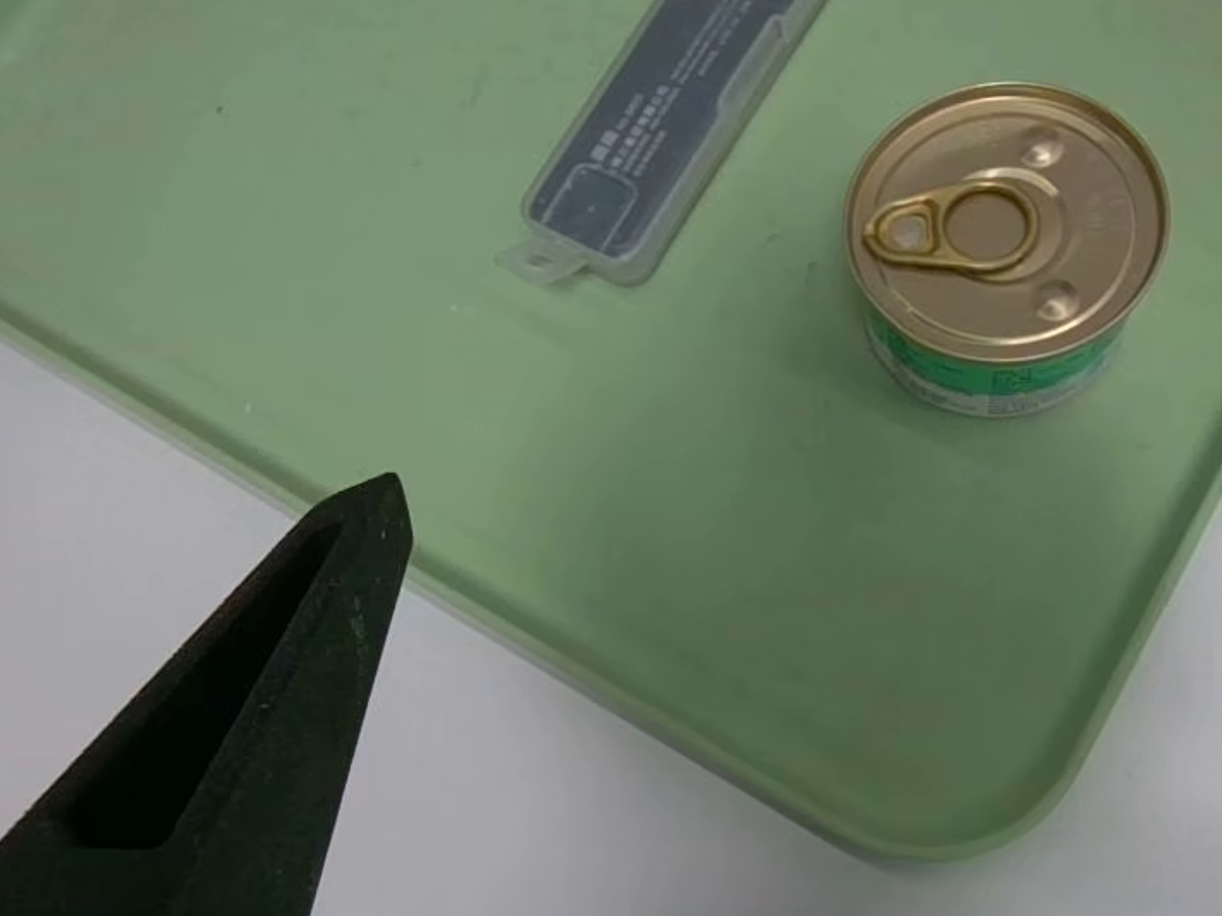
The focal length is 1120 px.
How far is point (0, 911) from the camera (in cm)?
6.6
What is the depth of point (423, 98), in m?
0.309
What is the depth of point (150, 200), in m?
0.317
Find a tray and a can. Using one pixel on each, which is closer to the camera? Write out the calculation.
Tray: pixel (217, 131), depth: about 31.9 cm
Can: pixel (1004, 195), depth: about 23.6 cm
Comparison: 23.6 < 31.9
Closer: can
